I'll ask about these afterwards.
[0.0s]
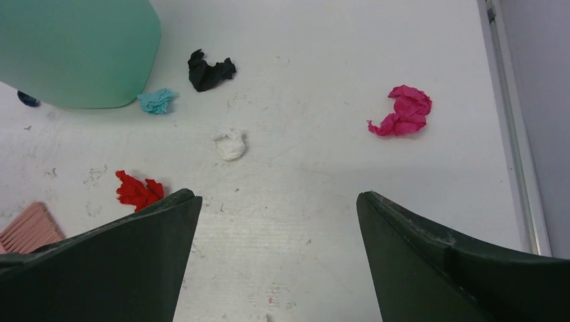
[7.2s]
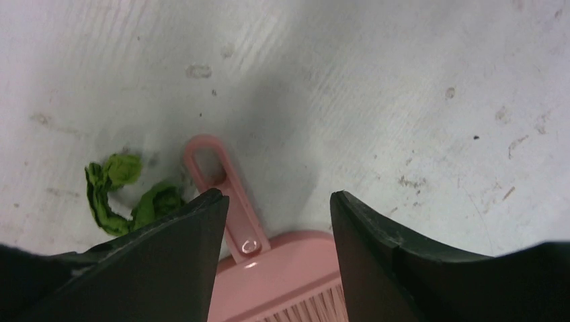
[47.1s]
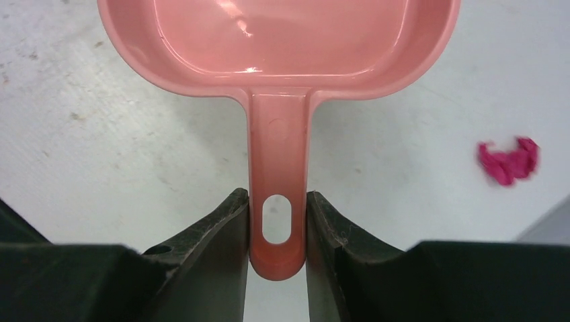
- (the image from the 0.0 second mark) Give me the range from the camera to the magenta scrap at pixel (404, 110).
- 35.1 cm
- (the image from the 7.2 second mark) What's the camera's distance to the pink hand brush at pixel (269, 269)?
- 19.3 cm
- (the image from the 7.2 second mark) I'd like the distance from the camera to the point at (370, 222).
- 9.7 cm
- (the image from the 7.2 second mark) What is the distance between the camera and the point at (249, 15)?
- 13.2 cm
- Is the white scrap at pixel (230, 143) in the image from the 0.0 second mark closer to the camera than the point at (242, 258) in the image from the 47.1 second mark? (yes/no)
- no
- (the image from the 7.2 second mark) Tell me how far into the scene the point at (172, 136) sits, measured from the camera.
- 14.5 cm
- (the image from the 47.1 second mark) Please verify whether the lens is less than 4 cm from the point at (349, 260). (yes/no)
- no
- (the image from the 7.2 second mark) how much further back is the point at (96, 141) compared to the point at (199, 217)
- 3.3 cm
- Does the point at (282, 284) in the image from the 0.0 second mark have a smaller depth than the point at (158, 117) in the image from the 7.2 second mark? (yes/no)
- no
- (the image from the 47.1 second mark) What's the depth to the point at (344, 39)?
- 12.9 cm
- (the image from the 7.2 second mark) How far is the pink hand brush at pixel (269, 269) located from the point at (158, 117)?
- 11.8 cm
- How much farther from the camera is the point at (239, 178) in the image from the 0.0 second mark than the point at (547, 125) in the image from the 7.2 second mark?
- 16.2 cm
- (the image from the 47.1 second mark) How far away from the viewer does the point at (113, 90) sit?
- 25.5 cm
